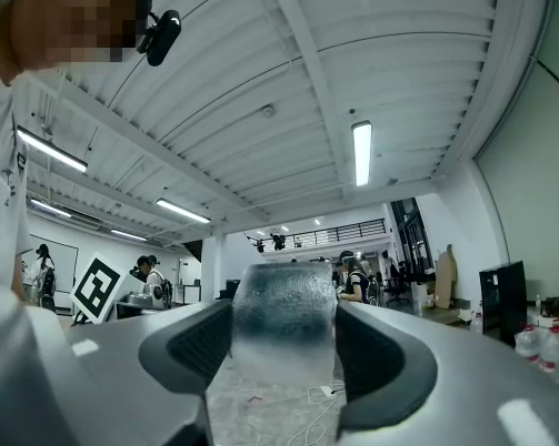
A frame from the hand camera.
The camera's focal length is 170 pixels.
Input: depth check: the surface at <196, 292> beyond the surface at <150, 199>? (Y/N)
Output: Y
Input: Need depth of the surface at <256, 161> from the camera. Answer in metres.
Output: I'd estimate 2.30 m.
Input: Find the real distance, not the image one, between the surface at <415, 285> and the surface at <196, 292>. Answer in metres.
Output: About 5.64 m.
Input: How much is the distance from the surface at <365, 179> to the surface at <360, 284> in metres?
Output: Roughly 1.43 m in a straight line.
Input: What depth would a depth sensor at the camera report for the surface at <360, 284> in metres?
Output: 1.74 m.
